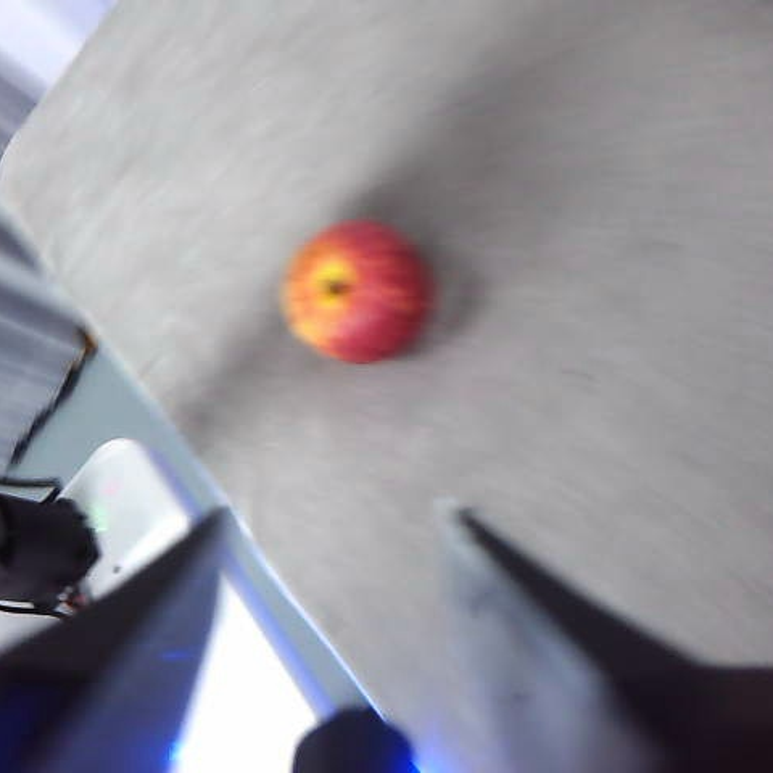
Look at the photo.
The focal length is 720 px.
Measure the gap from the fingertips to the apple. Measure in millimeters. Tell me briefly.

Measured from the fingertips, the apple is 232 millimetres away.

